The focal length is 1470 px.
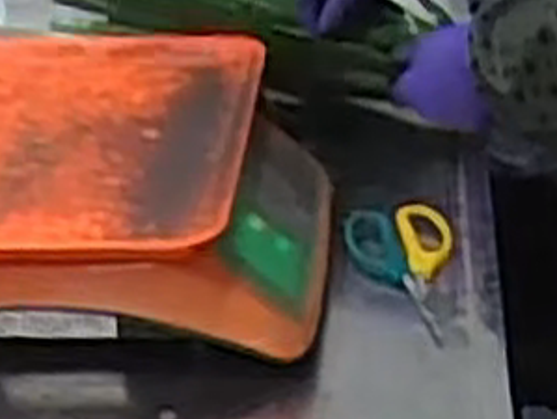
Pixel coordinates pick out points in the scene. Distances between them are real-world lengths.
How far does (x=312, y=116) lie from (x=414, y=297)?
25.2 cm

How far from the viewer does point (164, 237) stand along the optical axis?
872mm

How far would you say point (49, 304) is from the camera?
92.4cm

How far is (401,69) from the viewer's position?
1.149 m

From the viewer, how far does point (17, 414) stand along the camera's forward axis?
3.188 feet

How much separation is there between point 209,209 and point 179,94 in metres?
0.169

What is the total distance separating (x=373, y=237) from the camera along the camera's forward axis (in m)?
1.054

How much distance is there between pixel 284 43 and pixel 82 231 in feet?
1.007

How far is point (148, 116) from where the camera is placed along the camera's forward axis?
1.018 metres

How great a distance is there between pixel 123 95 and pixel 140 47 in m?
0.056

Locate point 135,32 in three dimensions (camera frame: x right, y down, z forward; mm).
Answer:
(-108, -134, 1116)

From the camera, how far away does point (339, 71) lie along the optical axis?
3.828 ft

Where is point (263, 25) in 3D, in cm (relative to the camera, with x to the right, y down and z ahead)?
(-1.2, -14.7, 116.9)

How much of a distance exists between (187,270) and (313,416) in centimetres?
12.3

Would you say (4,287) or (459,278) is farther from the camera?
(459,278)

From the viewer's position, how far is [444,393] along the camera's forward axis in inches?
36.67

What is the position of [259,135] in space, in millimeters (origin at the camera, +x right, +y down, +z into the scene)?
(-13, -53, 1037)

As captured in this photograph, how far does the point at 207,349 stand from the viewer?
934 mm

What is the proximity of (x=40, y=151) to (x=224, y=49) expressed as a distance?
0.176 m
